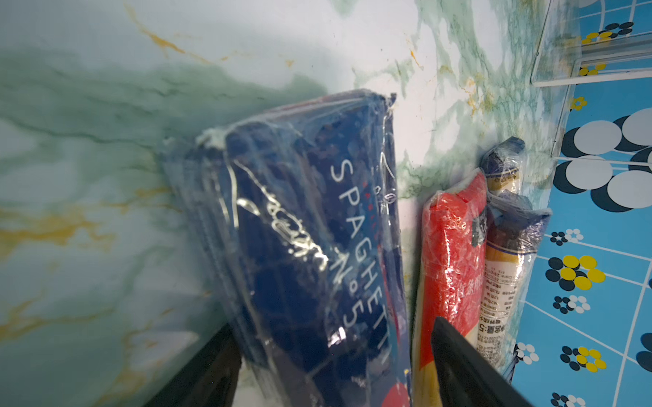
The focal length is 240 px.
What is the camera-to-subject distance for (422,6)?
0.133 metres

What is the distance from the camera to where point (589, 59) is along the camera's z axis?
54.0 centimetres

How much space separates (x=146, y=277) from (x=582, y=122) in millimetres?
863

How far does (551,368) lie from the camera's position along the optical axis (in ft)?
1.927

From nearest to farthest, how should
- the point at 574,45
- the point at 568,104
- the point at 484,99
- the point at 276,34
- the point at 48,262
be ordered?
the point at 48,262
the point at 276,34
the point at 484,99
the point at 574,45
the point at 568,104

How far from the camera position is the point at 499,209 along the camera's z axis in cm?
19.3

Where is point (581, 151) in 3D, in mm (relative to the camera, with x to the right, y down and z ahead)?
(624, -119, 561)

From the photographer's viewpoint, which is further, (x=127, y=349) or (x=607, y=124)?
(x=607, y=124)

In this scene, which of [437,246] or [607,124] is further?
[607,124]

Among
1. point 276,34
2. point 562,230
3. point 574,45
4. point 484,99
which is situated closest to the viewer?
point 276,34

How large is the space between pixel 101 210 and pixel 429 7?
0.586ft

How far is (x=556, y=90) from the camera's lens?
0.406 m

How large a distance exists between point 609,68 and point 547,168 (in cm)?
32.9

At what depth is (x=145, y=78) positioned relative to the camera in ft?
0.220

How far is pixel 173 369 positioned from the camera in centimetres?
8.9

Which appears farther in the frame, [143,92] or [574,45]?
[574,45]

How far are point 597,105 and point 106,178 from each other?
88.1 cm

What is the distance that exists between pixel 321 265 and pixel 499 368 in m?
0.272

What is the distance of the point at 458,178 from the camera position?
0.209 m

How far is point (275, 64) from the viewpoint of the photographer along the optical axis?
0.289 ft

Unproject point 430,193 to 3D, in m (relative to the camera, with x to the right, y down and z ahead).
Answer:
(0.081, -0.008, 0.183)

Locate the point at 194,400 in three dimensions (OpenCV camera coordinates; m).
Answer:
(-0.036, 0.050, 0.072)

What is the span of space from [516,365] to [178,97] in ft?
2.911
